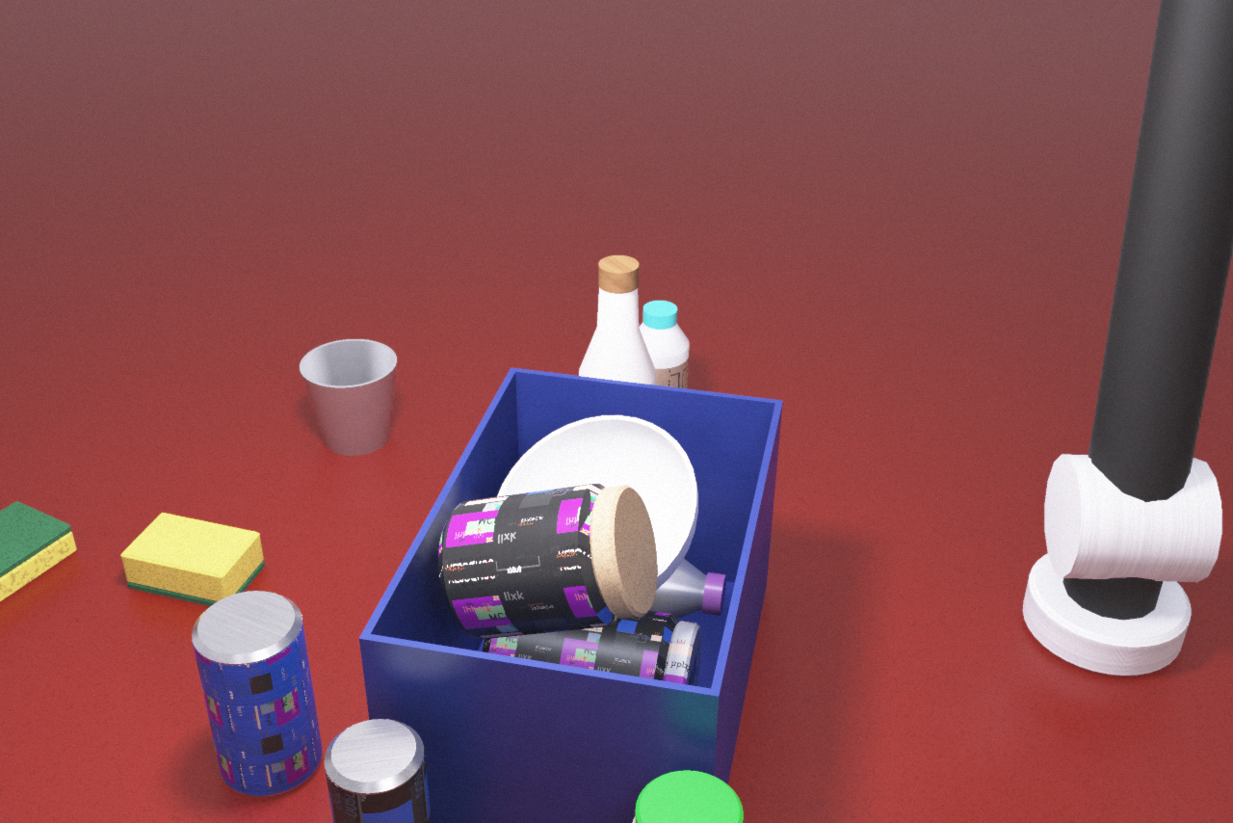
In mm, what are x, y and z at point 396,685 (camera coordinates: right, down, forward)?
(-123, 154, 754)

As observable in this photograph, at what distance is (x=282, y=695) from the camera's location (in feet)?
2.698

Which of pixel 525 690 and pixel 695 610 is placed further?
pixel 695 610

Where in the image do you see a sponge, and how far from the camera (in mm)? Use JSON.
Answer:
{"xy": [193, 560], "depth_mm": 1010}

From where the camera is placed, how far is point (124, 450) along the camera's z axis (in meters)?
1.193

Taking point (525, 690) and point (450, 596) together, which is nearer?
point (525, 690)

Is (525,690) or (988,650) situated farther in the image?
(988,650)

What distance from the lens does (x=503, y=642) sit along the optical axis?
2.833 ft

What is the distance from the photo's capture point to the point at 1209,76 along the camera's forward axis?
810 millimetres

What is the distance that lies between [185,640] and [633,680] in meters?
0.425

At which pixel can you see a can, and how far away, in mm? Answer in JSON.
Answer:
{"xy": [258, 692], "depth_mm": 811}

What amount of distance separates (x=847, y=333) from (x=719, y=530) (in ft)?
1.419

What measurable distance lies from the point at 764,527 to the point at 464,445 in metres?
0.373

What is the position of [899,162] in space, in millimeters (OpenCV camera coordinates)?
(373, -329, 1776)

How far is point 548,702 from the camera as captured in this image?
2.409 ft

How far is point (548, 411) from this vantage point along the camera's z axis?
3.264 ft

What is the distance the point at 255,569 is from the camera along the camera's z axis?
3.433ft

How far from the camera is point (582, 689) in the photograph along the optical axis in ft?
2.374

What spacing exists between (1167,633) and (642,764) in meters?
0.430
